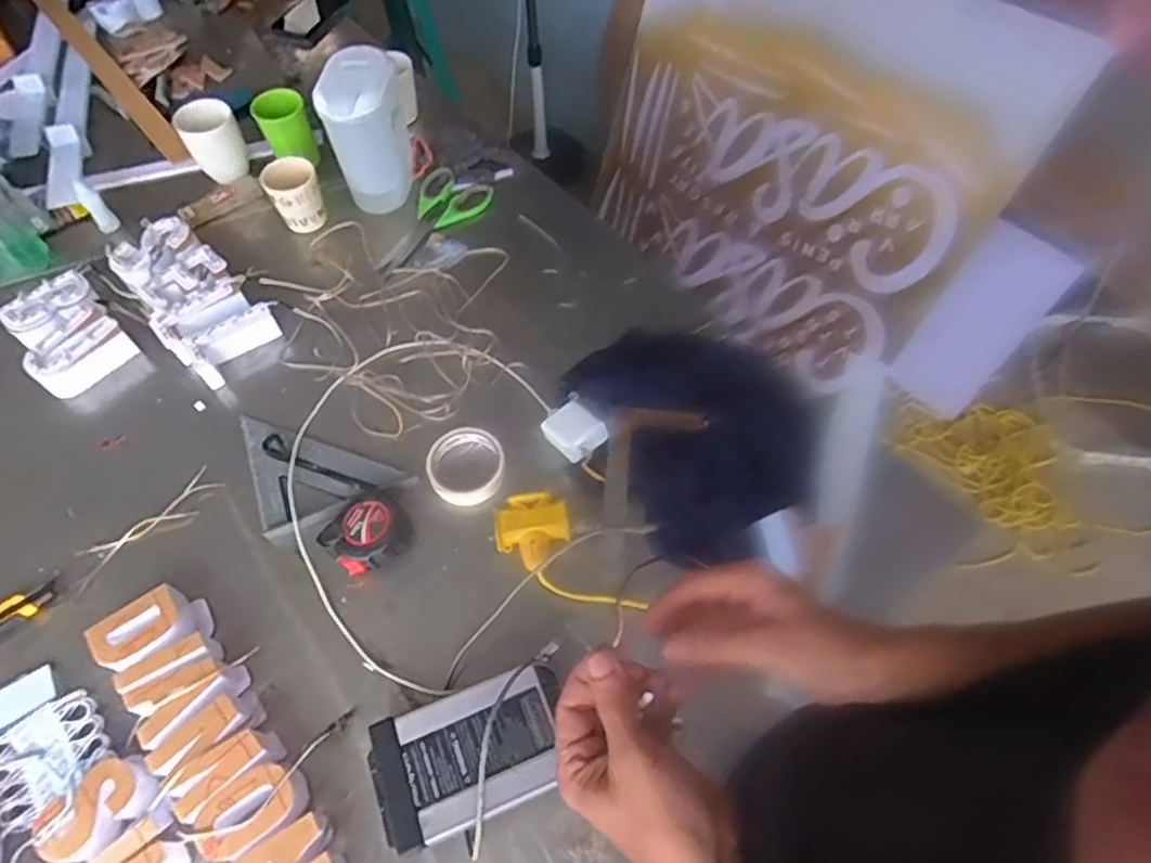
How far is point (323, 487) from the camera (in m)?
0.785
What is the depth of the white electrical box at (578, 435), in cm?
79.8
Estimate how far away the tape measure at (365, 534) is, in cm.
74.8
